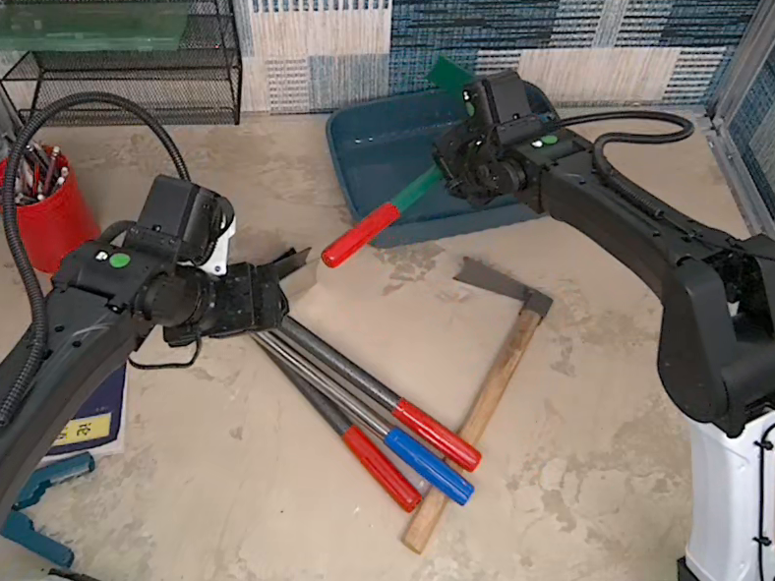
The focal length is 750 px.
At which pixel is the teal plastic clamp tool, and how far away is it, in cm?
(23, 530), 81.9 cm
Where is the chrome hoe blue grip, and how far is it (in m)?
(429, 465), 0.821 m
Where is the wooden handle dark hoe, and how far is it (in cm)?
(535, 305), 98.2 cm
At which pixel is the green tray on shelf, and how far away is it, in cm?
(13, 26), 101.0 cm
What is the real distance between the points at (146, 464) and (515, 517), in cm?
43.0
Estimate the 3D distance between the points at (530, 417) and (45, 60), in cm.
88.1
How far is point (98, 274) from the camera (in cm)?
55.9
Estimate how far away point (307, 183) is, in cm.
114.5
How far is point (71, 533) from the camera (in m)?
0.833
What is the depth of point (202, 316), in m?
0.683
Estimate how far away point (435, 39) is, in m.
1.168
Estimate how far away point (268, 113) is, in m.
1.266
